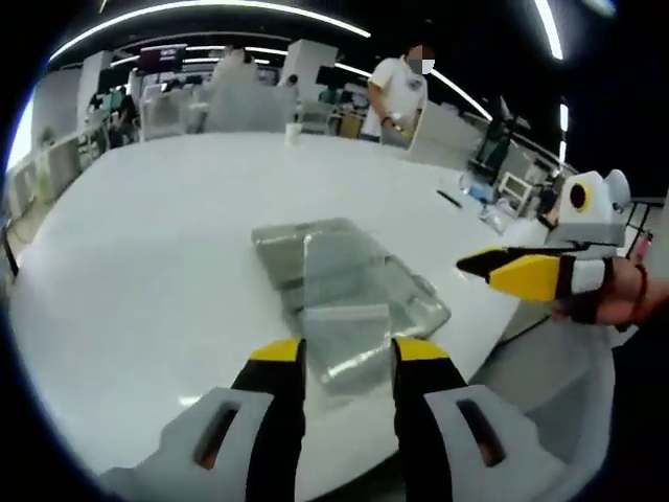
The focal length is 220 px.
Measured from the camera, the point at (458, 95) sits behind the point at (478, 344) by 356.5 centimetres.
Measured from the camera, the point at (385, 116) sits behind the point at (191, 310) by 111.1 centimetres.
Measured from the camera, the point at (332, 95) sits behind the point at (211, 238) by 306.9 centimetres.
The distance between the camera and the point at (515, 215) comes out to 88.3 centimetres.
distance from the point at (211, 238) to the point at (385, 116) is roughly 141.0 centimetres
